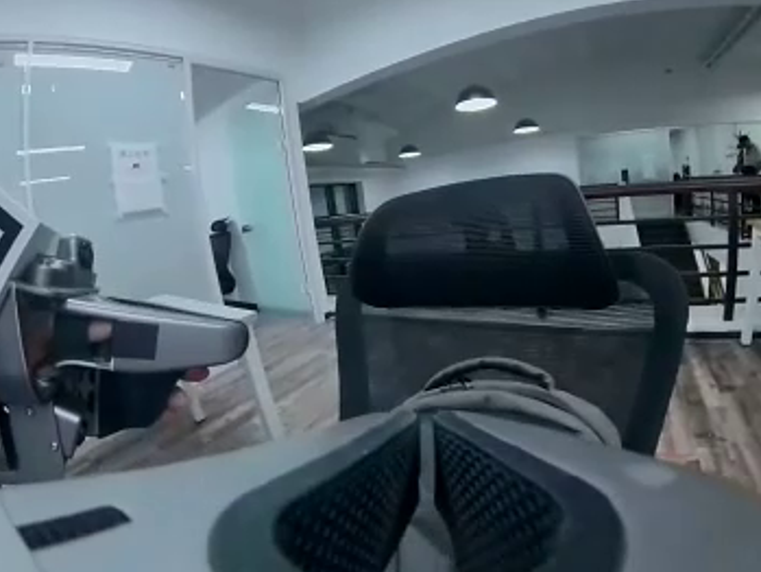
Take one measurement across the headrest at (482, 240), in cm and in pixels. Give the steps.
Actual size ≈ 16.8 cm
Endpoints: (482, 180), (482, 306)
Size in pixels = 306 - 180 = 126 px
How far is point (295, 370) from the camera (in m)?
2.200
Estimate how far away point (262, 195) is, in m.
3.094
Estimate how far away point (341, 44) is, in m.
2.627
